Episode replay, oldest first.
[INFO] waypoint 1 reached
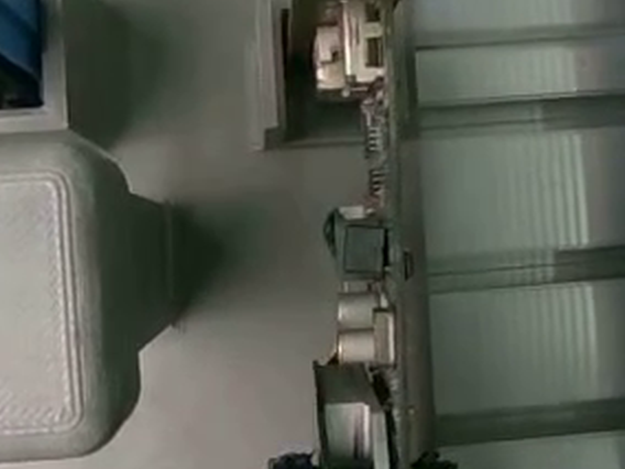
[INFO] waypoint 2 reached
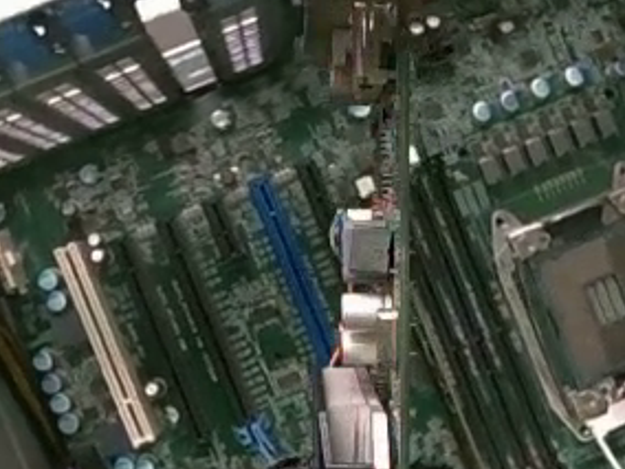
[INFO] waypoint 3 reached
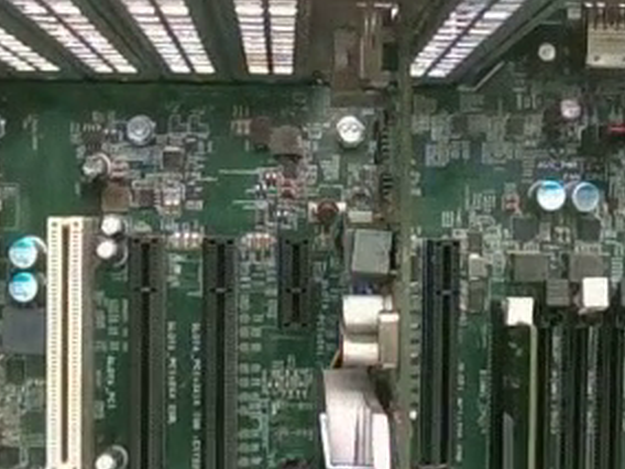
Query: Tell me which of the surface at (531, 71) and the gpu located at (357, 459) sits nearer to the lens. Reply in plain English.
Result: It looks like the gpu located at (357, 459) is nearer.
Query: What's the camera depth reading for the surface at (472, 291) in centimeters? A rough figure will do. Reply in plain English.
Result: About 24 centimetres.
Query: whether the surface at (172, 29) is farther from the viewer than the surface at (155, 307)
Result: no
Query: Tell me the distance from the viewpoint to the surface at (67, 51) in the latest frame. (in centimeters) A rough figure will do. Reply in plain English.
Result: Roughly 20 centimetres.
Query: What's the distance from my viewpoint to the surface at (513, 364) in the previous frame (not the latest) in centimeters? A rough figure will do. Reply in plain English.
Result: Depth: 36 centimetres.
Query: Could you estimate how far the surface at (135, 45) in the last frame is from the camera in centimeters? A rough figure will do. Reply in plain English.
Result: It's about 19 centimetres away.
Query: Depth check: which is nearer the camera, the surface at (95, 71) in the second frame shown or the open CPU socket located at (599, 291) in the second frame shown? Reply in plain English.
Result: The surface at (95, 71) in the second frame shown is nearer the lens.
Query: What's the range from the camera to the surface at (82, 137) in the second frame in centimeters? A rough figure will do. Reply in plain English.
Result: About 35 centimetres.
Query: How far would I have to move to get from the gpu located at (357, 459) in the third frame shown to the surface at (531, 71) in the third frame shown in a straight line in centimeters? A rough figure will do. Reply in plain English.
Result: Roughly 14 centimetres in a straight line.
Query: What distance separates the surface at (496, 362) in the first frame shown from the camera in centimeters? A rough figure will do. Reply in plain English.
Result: The depth is 22 centimetres.
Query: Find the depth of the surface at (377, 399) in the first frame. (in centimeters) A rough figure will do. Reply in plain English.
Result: 15 centimetres from the camera.
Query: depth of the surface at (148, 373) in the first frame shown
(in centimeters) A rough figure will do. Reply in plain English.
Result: 21 centimetres from the camera.
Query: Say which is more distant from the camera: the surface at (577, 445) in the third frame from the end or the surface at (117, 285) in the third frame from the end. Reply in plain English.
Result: That's the surface at (577, 445) in the third frame from the end.
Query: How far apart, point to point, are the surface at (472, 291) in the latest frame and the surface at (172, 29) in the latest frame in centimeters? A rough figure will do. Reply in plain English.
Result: ~11 centimetres
